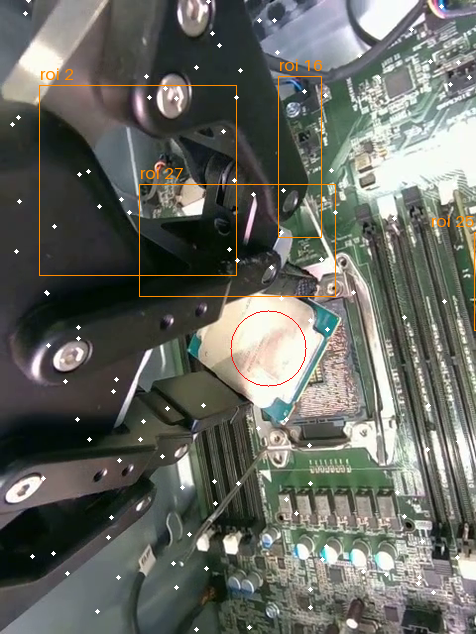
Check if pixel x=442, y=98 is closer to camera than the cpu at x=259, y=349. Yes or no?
No.
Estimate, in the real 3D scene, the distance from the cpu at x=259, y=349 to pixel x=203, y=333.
Roughly 0.027 m.
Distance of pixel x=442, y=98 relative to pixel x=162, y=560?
Roughly 0.269 m.
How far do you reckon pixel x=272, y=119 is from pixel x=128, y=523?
Roughly 0.108 m.
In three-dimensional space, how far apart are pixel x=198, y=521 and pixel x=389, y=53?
Roughly 0.275 m.
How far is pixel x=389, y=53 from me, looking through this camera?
Roughly 0.184 m.
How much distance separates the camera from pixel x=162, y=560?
Roughly 0.214 m.
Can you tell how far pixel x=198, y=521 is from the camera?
Roughly 0.241 m.
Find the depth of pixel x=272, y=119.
Roughly 0.081 m.
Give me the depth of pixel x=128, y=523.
Roughly 0.108 m.
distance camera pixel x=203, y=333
Roughly 0.158 m.
